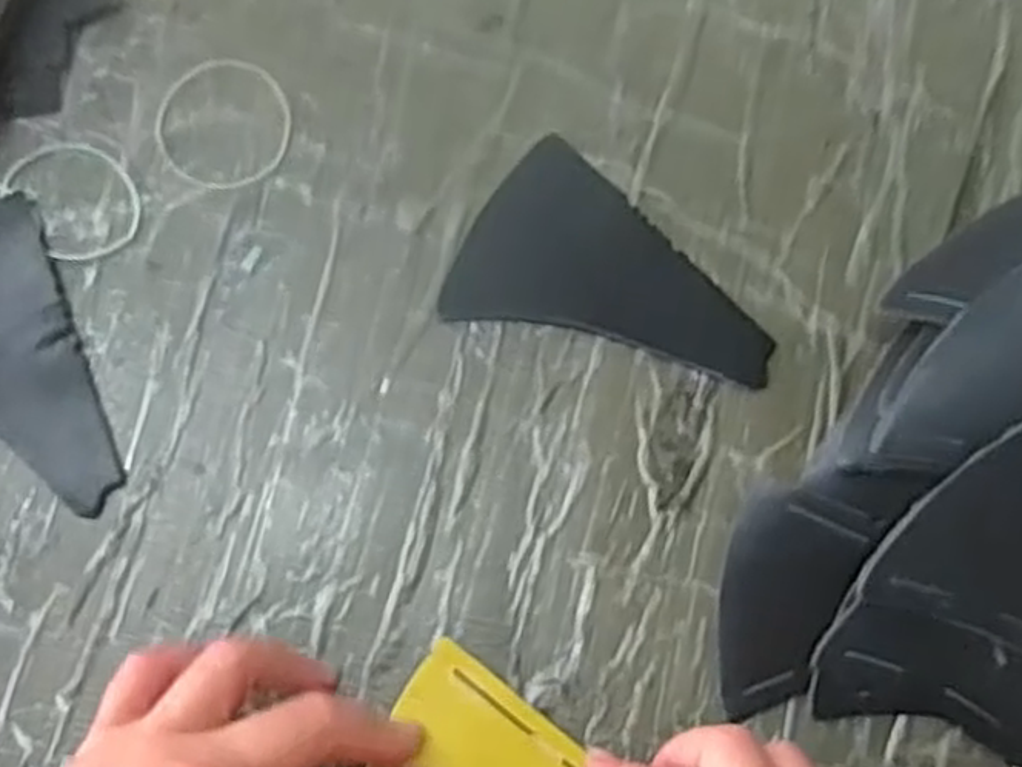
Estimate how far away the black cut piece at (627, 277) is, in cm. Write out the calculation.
Edges: (444, 277), (774, 349)
Physical size ≈ 13.1 cm
Size in pixels = sqrt((774 - 444)^2 + (349 - 277)^2) = 338 px
Focal length ≈ 1100 px
Distance from the camera = focal length * physical size / size in pixels = 1100 * 13.1 / 338 = 42.6 cm
